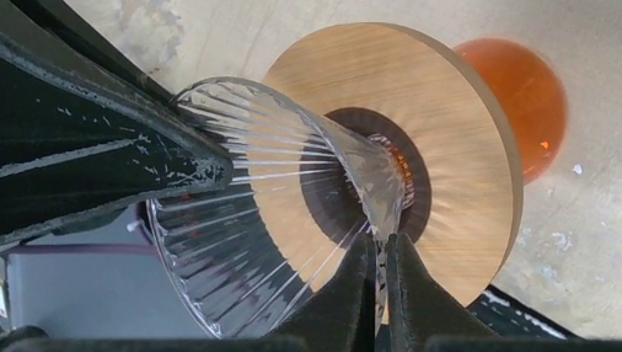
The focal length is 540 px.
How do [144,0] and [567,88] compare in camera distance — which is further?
[144,0]

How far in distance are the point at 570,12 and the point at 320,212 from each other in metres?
0.17

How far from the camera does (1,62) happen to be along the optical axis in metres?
0.14

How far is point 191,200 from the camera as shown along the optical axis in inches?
7.80

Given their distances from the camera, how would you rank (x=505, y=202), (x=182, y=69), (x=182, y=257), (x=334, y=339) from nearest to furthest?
(x=334, y=339)
(x=505, y=202)
(x=182, y=257)
(x=182, y=69)

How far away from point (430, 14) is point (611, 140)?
0.13 metres

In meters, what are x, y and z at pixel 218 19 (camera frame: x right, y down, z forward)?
(-0.070, -0.121, 0.430)

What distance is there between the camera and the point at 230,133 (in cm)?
18.4

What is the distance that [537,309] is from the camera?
323 millimetres

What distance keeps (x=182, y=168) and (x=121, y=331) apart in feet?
1.77

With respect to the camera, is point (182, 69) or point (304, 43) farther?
point (182, 69)

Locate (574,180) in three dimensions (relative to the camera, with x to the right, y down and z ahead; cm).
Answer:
(15.0, 0.2, 28.7)

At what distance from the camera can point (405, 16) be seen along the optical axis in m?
0.33

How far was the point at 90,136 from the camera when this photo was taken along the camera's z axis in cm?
15.8

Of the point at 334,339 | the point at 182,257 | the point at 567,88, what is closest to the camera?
the point at 334,339

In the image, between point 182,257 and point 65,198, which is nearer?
point 65,198

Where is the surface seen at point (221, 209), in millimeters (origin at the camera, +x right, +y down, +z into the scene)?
(-33, 13, 208)

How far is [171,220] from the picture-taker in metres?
0.20

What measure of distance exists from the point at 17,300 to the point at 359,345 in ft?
2.81

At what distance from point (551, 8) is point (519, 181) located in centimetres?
14.8

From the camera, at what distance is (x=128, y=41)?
50.6 cm

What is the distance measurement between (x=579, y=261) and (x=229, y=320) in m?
0.21

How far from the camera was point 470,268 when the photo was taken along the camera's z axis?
0.18 m
